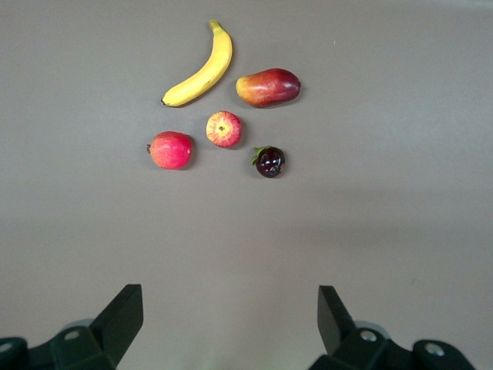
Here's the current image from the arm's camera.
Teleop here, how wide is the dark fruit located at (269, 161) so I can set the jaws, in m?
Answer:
0.065 meters
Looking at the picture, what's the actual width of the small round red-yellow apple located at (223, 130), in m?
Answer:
0.067 meters
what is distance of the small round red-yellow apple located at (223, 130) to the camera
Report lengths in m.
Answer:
0.562 meters
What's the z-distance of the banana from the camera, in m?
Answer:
0.578 meters
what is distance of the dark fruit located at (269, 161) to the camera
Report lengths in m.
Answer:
0.574 meters
